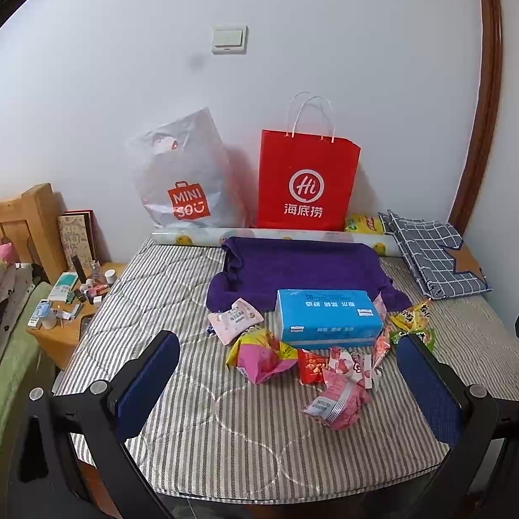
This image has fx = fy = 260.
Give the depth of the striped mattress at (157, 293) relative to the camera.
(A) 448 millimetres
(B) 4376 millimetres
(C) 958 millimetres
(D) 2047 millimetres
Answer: A
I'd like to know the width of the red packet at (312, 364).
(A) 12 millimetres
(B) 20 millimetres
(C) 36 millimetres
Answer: C
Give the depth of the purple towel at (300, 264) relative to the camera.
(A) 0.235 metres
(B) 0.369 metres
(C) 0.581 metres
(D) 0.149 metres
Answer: C
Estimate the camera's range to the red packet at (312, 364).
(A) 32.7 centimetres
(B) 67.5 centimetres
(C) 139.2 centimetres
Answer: A
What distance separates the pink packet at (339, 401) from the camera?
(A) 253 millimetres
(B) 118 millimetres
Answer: A
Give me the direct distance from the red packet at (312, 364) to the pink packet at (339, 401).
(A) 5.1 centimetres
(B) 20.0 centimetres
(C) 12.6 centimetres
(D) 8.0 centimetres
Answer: D
